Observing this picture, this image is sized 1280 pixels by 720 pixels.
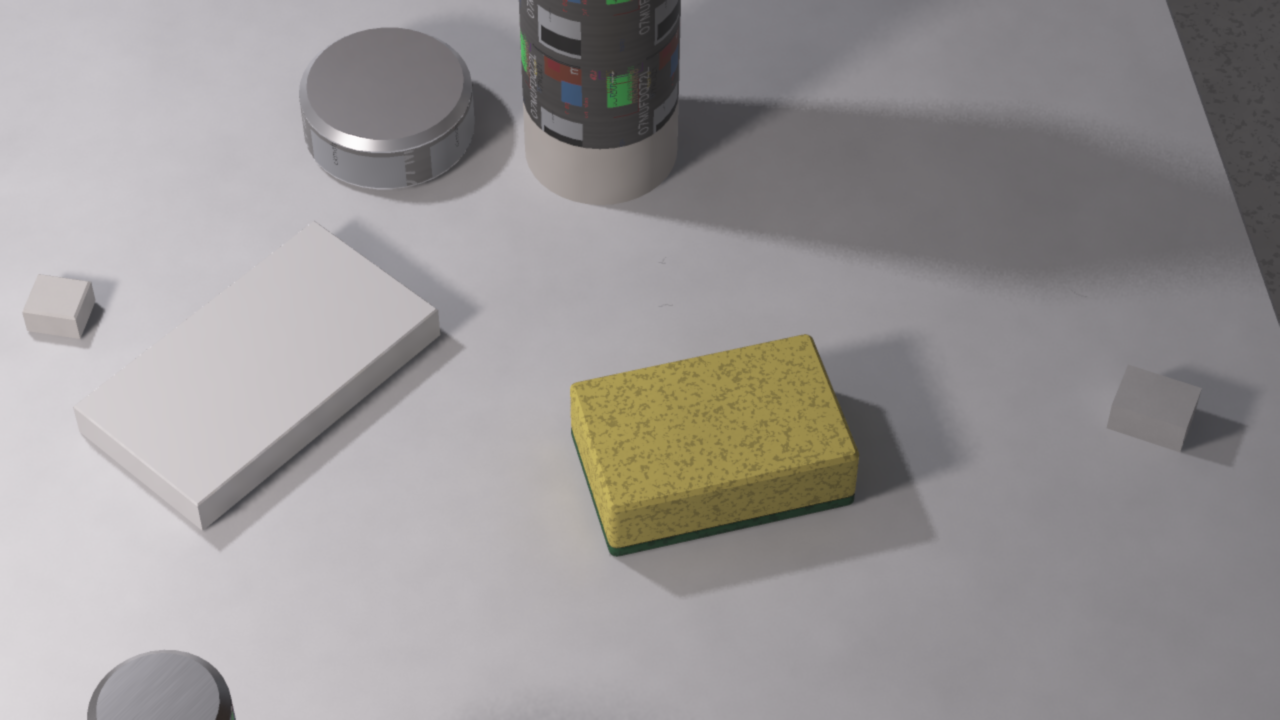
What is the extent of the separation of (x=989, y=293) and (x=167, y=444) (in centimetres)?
39.3

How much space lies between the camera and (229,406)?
123.1 cm

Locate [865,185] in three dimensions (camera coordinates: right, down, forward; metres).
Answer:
(0.111, -0.086, 1.344)

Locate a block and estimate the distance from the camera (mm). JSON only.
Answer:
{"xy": [1153, 408], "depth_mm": 1235}

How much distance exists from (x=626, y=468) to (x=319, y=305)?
0.179 meters

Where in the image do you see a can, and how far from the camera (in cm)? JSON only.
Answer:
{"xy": [387, 108], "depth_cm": 132.6}

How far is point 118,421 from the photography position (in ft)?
4.019

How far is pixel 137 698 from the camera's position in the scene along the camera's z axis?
1.002 meters

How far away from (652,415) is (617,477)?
37mm

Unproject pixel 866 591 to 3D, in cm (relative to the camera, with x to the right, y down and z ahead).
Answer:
(9.9, 10.1, 119.4)

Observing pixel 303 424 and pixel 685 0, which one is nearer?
pixel 303 424

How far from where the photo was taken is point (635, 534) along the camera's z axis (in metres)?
1.194

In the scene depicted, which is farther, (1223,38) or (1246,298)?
(1223,38)

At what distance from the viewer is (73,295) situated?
127.6 centimetres

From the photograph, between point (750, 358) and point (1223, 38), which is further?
point (1223, 38)

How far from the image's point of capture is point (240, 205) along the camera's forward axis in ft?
4.374

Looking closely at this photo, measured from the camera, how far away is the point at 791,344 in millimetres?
1233

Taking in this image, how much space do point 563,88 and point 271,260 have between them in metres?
0.160

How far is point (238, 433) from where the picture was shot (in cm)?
122.1
